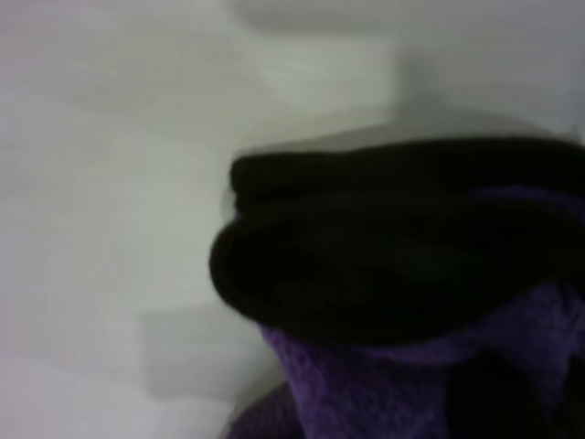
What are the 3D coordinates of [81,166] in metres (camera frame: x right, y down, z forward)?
(-0.041, -0.011, 0.111)

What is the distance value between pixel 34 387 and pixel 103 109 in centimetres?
6.7

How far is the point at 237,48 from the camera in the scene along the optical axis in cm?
10.4

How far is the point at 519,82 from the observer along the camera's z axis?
0.10 meters

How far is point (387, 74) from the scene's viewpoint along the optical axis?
10.6 centimetres

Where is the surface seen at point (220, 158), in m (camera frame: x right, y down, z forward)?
(-0.013, -0.013, 0.111)

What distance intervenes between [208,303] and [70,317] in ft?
0.10

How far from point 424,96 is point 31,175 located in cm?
7.9

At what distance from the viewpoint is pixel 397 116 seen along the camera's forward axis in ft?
0.36

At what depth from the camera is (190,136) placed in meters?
0.11

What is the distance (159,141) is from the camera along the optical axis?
0.11 meters

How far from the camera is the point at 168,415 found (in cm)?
13.2

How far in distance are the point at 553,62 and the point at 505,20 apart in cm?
1.3

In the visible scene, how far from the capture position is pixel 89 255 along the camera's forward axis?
0.385 ft

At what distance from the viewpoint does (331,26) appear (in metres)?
0.10

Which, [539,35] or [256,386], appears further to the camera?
[256,386]

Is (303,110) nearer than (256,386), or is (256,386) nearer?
(303,110)

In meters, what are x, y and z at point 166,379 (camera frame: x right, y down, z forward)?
(-0.028, 0.036, 0.128)

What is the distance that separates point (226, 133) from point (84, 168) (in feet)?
0.10

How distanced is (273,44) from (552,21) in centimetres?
5.1
